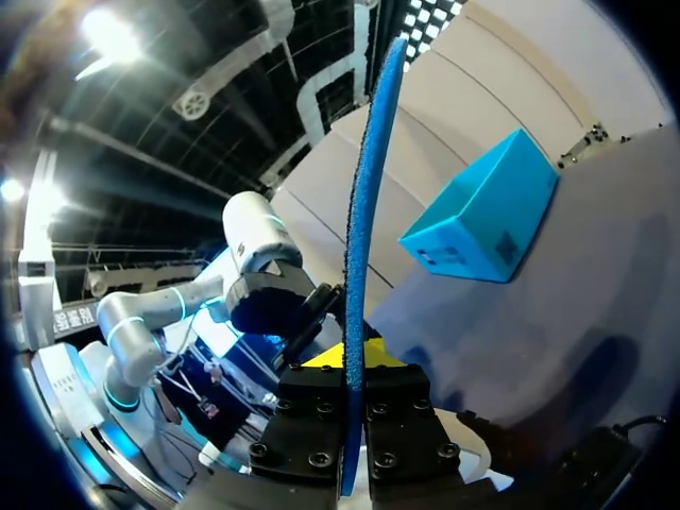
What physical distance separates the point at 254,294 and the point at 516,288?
34.6 cm

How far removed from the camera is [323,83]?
3832 millimetres

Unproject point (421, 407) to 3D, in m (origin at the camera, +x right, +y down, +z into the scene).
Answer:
(0.023, 0.052, 0.065)

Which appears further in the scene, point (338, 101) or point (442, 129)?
point (338, 101)

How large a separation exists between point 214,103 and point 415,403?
455.2 cm

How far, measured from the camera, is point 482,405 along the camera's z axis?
17.8 centimetres

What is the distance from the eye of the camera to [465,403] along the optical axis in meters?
0.20

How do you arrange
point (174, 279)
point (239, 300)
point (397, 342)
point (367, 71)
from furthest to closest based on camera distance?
point (174, 279) → point (367, 71) → point (397, 342) → point (239, 300)

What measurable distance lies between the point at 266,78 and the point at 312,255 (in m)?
3.72

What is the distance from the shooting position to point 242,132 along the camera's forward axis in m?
3.67

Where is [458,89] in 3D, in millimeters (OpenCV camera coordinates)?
(1005, -1674, 1531)

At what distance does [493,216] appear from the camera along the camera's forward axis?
0.973ft

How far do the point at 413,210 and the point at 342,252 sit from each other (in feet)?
2.28

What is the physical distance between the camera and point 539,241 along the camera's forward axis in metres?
0.28

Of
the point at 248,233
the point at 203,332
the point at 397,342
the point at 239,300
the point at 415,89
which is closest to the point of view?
the point at 239,300

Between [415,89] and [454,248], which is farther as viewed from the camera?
[415,89]

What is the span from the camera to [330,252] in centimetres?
194.3

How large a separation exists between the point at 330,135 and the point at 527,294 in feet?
6.37

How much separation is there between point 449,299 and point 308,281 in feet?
1.02

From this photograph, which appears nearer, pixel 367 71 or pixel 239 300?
pixel 239 300

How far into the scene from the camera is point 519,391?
152 mm

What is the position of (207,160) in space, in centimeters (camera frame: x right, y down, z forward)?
(-305.4, -207.7, 355.0)

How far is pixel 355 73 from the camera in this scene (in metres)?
4.04
